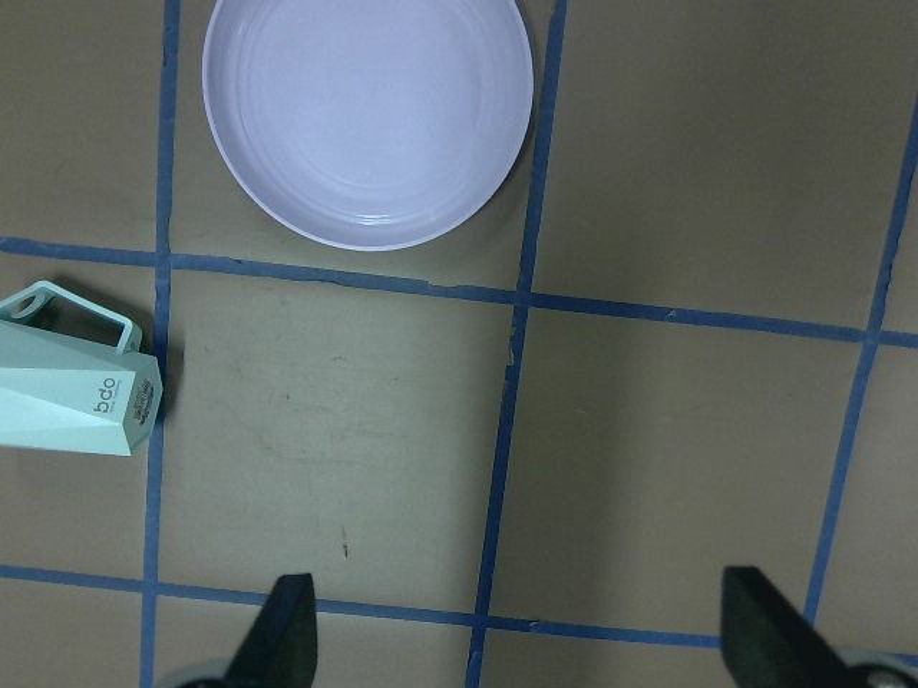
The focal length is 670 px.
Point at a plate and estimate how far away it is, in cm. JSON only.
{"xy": [367, 118], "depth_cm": 42.6}
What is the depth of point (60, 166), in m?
0.435
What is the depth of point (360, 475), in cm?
47.1
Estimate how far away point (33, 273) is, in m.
0.447
